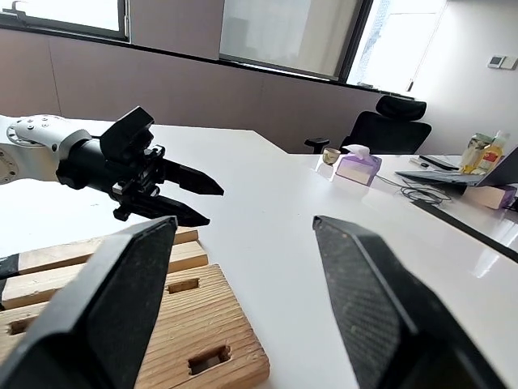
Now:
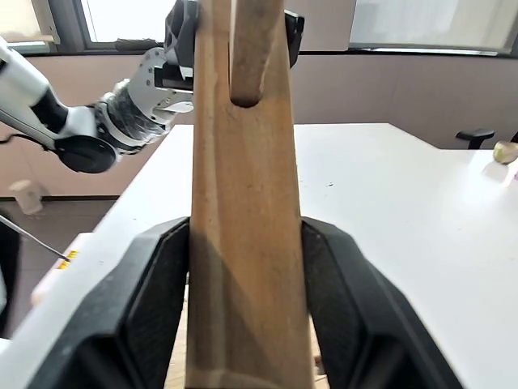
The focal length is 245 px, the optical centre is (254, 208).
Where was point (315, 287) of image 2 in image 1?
on the gripper
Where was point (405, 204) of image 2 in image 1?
[263, 199]
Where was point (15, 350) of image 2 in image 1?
out of view
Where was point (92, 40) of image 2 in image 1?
out of view
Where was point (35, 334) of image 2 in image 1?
out of view
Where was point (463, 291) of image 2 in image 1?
[298, 260]
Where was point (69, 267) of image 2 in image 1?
out of view
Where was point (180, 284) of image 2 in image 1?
on the gripper
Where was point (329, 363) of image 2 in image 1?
on the gripper
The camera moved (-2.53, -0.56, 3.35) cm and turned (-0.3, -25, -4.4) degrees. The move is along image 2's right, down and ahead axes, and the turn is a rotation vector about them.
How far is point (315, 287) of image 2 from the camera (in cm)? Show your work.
In image 1: it moves with the camera, so can't triangulate
Estimated depth ≈ 7.7 cm
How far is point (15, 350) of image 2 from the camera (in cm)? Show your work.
In image 1: out of view, so can't triangulate
Estimated depth ≈ 22.5 cm
